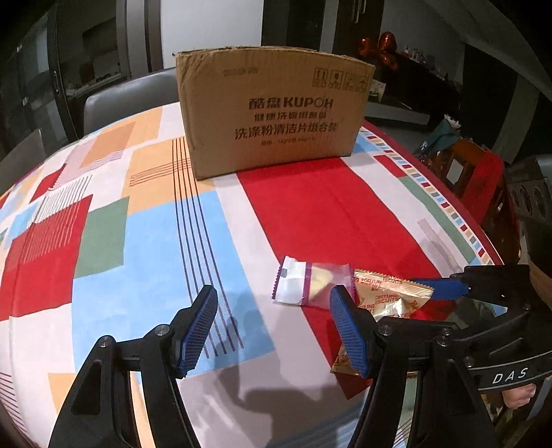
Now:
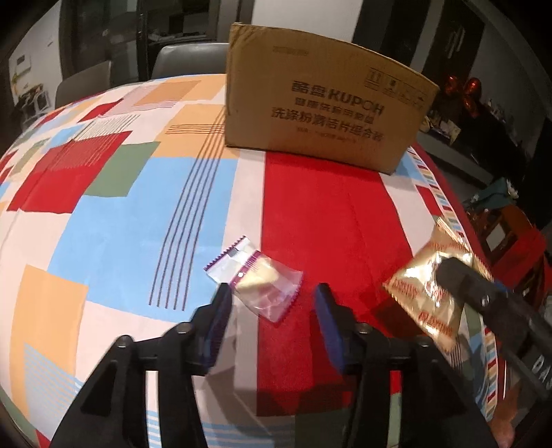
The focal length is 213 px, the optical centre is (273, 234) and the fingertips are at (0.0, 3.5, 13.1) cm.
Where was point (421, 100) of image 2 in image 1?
[363, 83]
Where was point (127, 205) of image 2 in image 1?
[129, 273]
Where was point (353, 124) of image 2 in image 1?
[310, 123]
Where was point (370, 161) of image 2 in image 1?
[330, 150]
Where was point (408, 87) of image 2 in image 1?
[351, 75]
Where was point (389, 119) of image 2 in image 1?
[339, 108]
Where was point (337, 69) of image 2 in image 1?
[286, 78]
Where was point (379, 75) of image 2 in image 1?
[324, 72]
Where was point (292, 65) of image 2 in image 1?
[245, 85]
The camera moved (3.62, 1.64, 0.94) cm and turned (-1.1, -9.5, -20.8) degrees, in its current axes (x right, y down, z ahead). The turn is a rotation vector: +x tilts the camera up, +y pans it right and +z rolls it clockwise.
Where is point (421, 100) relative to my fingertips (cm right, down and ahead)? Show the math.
Same point in image 1: (363, 83)
Lens distortion: too large to triangulate
Depth by eye: about 16.0 cm
Right of the camera: about 16.7 cm
Down from the camera: about -15.1 cm
Offset = (right, down, depth) - fingertips = (16.7, -15.1, 16.0) - (0.0, 3.5, 13.1) = (16.7, -18.6, 2.9) cm
Is that point where the fingertips would close? no
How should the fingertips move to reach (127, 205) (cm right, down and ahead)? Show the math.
Same point in image 1: (129, 273)
Lens distortion: too large to triangulate
Depth by eye: about 17.3 cm
Right of the camera: about -14.5 cm
Down from the camera: about -2.8 cm
Offset = (right, down, depth) - fingertips = (-14.5, -2.8, 17.3) - (0.0, 3.5, 13.1) = (-14.5, -6.3, 4.2) cm
Is that point where the fingertips would close? no
